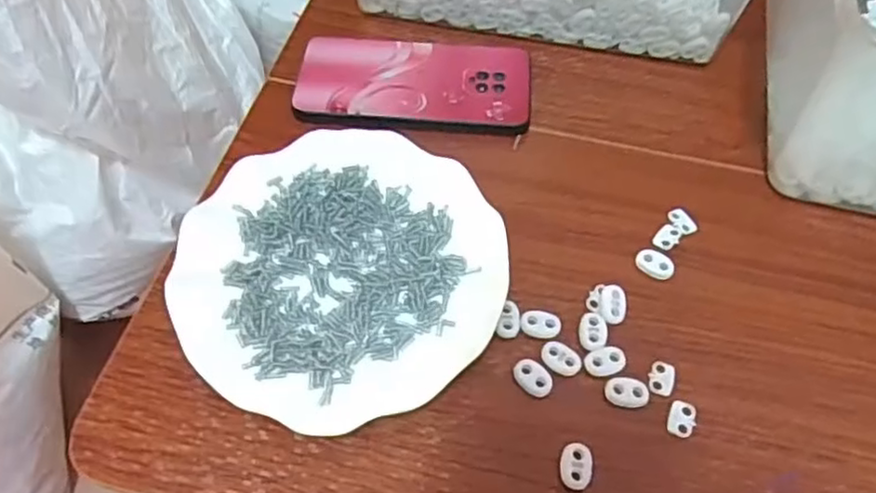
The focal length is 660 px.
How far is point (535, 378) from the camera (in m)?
0.35
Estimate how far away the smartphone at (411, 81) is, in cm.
47.0
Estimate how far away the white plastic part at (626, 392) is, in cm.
35.3
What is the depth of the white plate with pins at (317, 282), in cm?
38.1
